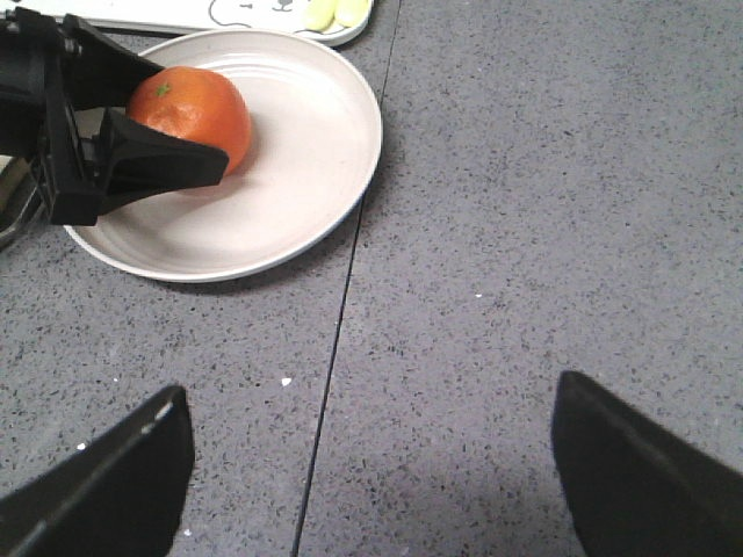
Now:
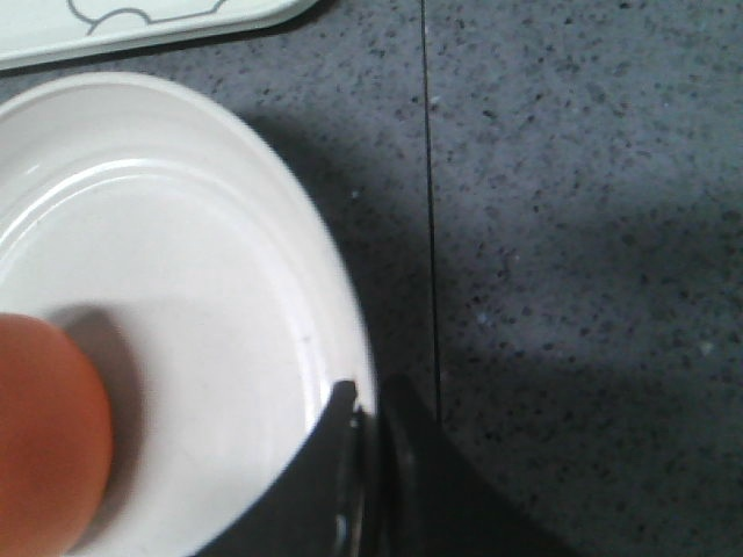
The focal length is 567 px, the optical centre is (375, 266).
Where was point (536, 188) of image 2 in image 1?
[424, 131]
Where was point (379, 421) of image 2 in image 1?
on the gripper
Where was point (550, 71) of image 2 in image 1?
[440, 93]
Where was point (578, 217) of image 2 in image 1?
[438, 143]
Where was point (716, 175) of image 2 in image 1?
[490, 138]
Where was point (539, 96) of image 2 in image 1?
[433, 101]
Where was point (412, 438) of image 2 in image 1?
on the gripper
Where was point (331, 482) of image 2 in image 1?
on the gripper
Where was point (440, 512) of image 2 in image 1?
on the gripper
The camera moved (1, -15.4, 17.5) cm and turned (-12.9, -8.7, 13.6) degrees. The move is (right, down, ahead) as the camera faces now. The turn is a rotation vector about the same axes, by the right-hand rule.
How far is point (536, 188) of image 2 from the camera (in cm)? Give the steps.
In image 1: (424, 131)
Lens distortion: small
With the camera's turn undone = (424, 131) rotated by (12.9, 8.7, -13.6) degrees = (467, -38)
Parallax in y = -38 - 188 = -226 px
Pixels from centre = -38 - 266 = -304 px
Depth = (focal length * move down - pixels from centre * move ahead) / parallax = (567 * (-15.4) - (-304) * 17.5) / (-226) = (-8731.8 - (-5320)) / (-226) = -3411.8 / (-226) = 15.1 cm
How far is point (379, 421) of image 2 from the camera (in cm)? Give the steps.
In image 1: it moves with the camera, so can't triangulate
Estimated depth ~ 10.2 cm
